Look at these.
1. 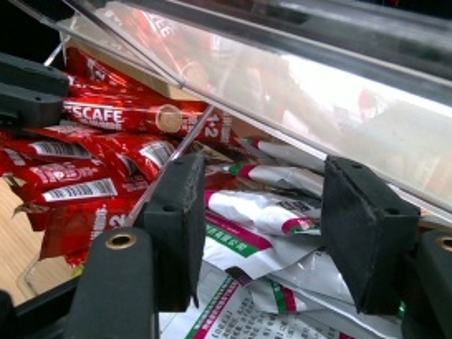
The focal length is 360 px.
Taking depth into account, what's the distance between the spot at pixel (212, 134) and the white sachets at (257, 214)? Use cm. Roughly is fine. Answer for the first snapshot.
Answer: Approximately 7 cm
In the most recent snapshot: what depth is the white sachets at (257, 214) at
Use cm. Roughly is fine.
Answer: Approximately 14 cm
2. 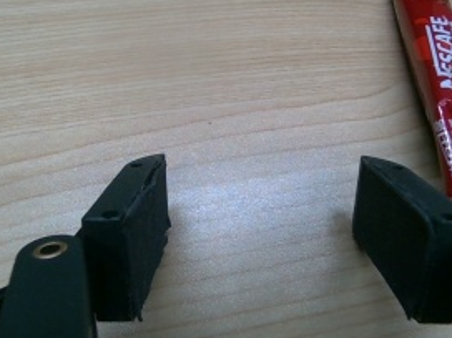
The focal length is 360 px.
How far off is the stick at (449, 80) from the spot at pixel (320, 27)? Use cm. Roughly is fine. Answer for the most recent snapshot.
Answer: Approximately 6 cm
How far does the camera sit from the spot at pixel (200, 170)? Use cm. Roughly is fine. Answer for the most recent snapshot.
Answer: Approximately 12 cm
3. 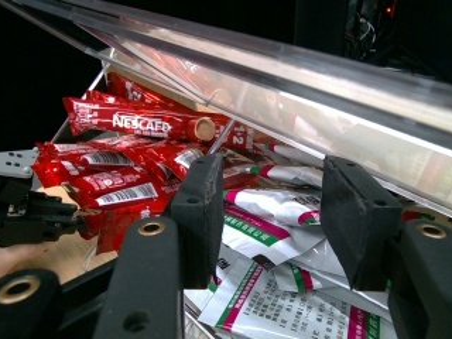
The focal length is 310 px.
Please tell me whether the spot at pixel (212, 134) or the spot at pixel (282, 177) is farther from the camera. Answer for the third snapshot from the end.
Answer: The spot at pixel (212, 134)
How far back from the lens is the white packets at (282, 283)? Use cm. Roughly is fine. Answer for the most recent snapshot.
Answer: Approximately 14 cm
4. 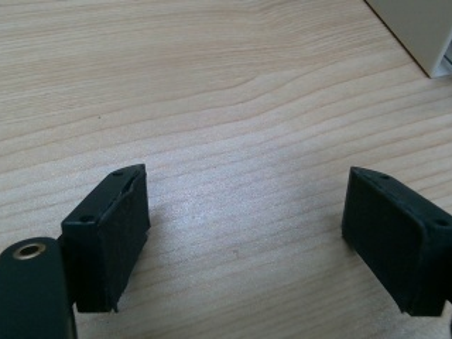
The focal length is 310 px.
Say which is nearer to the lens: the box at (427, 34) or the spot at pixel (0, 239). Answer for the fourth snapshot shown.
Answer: The spot at pixel (0, 239)
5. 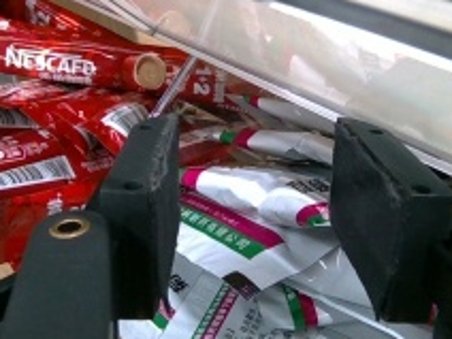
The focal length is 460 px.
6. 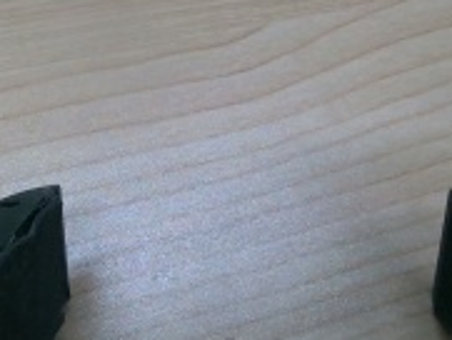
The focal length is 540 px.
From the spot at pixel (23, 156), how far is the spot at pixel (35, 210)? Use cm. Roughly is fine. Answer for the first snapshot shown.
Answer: Approximately 5 cm
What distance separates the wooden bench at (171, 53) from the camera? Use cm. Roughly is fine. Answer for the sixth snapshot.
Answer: Approximately 14 cm
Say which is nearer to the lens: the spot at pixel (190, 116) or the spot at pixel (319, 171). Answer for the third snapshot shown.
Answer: The spot at pixel (319, 171)
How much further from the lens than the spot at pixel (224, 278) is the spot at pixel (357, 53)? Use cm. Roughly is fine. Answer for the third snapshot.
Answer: Approximately 137 cm
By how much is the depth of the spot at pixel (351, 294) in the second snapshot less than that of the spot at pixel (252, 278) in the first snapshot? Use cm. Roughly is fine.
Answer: 2 cm
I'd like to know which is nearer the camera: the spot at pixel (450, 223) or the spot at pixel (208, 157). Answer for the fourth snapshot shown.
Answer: The spot at pixel (450, 223)
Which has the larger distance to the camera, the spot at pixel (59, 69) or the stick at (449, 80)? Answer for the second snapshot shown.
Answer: The spot at pixel (59, 69)
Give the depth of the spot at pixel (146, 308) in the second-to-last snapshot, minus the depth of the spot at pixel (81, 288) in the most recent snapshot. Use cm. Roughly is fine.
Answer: -2 cm
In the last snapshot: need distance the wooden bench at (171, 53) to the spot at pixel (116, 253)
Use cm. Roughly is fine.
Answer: Approximately 5 cm
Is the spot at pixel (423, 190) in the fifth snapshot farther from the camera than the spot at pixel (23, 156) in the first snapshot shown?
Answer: No
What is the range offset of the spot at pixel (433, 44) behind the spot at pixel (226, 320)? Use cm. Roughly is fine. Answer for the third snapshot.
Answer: Approximately 121 cm
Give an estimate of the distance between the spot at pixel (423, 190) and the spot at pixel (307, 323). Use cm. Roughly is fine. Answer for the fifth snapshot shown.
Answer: Approximately 8 cm
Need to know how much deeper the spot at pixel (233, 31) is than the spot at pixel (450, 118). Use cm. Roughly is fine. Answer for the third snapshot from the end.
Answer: Approximately 2 cm
